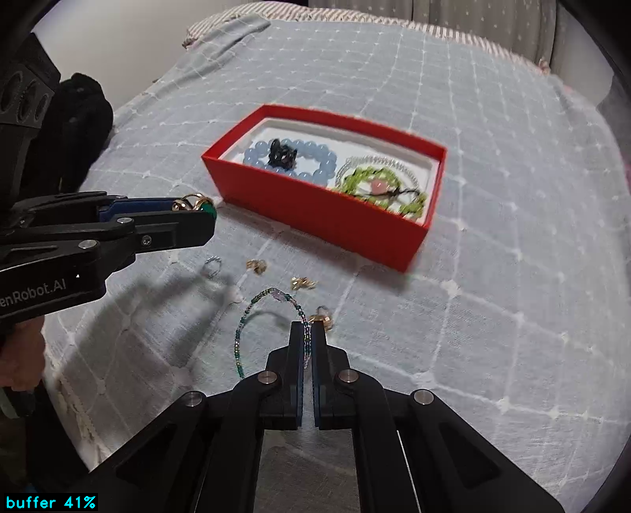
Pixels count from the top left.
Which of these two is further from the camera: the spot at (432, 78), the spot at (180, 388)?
spot at (432, 78)
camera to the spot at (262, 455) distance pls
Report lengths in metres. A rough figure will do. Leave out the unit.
0.11
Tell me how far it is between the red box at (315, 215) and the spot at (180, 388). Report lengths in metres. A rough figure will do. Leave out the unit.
0.15
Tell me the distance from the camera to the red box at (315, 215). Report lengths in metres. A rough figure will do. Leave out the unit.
0.17
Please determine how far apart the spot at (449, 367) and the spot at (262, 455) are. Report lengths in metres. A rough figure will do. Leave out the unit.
0.13
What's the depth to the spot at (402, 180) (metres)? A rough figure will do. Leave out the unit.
0.16
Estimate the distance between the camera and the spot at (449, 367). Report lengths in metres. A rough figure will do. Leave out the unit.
0.13
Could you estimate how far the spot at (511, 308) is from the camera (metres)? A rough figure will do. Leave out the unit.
0.14
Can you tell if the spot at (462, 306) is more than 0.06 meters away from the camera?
Yes
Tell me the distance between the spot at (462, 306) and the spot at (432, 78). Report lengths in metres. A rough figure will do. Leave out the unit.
0.57
